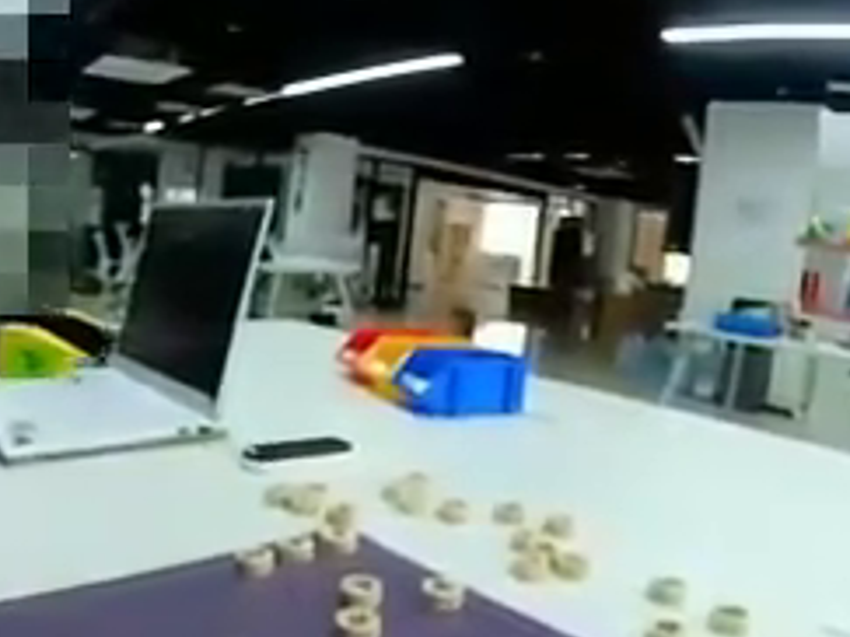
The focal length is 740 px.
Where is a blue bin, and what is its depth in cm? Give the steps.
Location: (445, 383)
Opposite edges: (393, 381), (526, 381)
Apparent size = 526 - 393 = 133 px
True size ≈ 18.7 cm
Depth = focal length × true size / apparent size = 740 × 18.7 / 133 = 104.0 cm
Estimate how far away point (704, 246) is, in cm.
507.8
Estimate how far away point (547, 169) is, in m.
5.281
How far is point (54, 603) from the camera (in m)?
0.369
